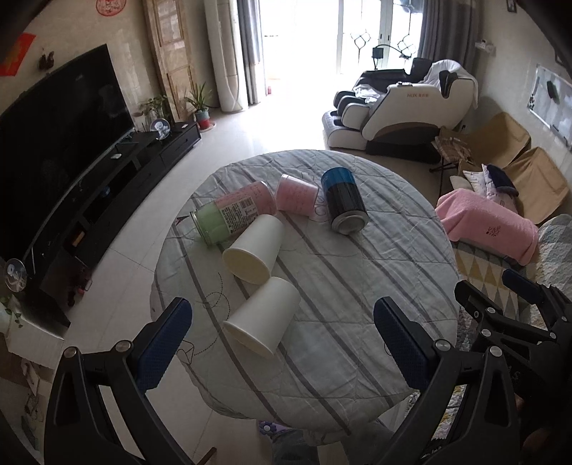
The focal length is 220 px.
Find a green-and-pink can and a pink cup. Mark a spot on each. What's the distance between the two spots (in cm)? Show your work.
Green-and-pink can: pixel (232, 214), depth: about 32.7 cm
Pink cup: pixel (294, 194), depth: about 35.7 cm
Gap in the image plane: about 10.1 cm
Depth gap = 35.7 - 32.7 = 3.0 cm
Straight-line distance = sqrt(gap in the image plane^2 + depth gap^2) = sqrt(10.1^2 + 3.0^2) = 10.5 cm
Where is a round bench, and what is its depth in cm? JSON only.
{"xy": [357, 285], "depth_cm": 30.7}
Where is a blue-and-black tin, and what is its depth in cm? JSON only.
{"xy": [343, 201], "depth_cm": 33.5}
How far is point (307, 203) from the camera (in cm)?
35.8
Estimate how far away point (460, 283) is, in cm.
12.7
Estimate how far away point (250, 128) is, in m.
2.039
